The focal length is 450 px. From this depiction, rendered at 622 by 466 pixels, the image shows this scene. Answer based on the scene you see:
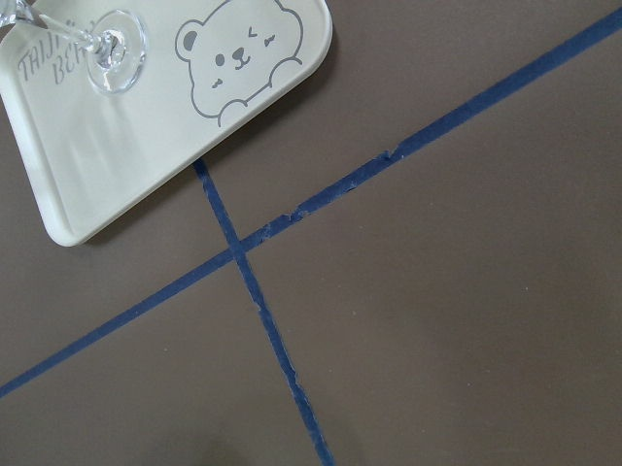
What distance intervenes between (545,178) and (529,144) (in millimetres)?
21

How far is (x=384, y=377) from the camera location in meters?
0.285

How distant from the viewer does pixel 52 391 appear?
420 mm

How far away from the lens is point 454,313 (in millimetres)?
267

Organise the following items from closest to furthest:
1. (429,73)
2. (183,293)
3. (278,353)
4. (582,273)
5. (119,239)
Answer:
(582,273)
(429,73)
(278,353)
(183,293)
(119,239)

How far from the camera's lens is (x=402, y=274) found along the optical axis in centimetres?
28.0

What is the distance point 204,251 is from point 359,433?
170mm

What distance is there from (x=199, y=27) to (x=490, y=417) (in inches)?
13.21

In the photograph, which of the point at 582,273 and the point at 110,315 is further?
the point at 110,315

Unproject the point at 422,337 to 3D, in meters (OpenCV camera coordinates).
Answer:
(0.067, 0.065, 0.275)

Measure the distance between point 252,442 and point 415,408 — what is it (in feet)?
0.414

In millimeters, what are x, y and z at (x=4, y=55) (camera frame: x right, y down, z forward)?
(-298, -170, 432)

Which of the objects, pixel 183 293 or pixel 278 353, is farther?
pixel 183 293

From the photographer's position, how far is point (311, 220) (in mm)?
306

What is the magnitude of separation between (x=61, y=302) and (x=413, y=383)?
326 mm

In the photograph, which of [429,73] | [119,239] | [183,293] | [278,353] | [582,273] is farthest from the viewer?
[119,239]

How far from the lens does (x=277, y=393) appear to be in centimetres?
31.8

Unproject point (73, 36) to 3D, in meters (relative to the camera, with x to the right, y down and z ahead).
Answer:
(-0.183, -0.149, 0.342)

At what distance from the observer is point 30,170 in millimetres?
415

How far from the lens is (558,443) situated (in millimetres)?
244

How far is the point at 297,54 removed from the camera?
30.7 centimetres

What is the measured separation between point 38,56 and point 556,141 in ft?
1.472
